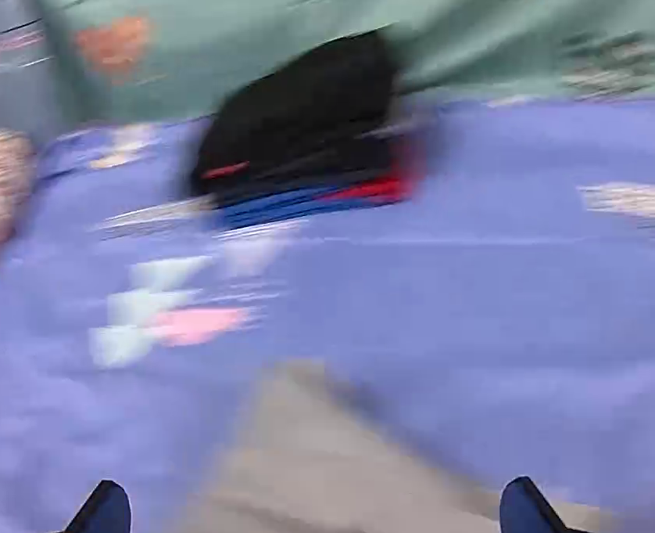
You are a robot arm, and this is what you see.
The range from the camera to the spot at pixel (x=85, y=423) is 38cm.
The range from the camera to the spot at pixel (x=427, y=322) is 38cm.
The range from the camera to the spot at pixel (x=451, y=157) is 53cm.
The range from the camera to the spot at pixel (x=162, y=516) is 29cm.
